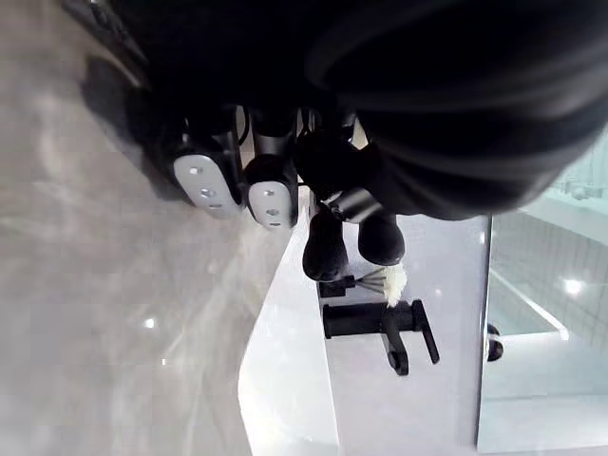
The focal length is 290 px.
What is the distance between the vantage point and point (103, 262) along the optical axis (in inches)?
2.49

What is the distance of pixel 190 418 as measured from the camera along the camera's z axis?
0.09 m

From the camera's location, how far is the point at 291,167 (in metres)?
0.10

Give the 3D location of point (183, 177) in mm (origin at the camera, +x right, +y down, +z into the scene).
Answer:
(-41, -19, 90)

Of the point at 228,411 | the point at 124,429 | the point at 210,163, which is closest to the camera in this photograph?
the point at 124,429

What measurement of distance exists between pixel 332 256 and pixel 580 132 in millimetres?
81

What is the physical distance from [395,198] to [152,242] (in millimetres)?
68

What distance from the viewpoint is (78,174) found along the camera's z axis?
0.06 metres

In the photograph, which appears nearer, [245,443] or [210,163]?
[210,163]

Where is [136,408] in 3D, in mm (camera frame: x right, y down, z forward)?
(-43, 42, 69)

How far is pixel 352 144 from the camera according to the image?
0.09 meters

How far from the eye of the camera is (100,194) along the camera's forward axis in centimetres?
6.5

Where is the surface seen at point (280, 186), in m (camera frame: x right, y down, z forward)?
(-0.010, -0.016, 0.092)

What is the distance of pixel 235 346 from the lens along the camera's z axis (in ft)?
0.41

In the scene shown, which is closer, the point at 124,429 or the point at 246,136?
the point at 124,429

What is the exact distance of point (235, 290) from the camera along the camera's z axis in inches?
5.00

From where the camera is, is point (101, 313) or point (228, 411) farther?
point (228, 411)

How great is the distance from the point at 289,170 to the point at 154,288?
0.173 ft

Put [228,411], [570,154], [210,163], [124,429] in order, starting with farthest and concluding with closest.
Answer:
[228,411], [210,163], [124,429], [570,154]

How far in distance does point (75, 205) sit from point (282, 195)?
54 mm

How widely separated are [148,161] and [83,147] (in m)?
0.03

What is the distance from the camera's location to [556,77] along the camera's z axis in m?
0.04
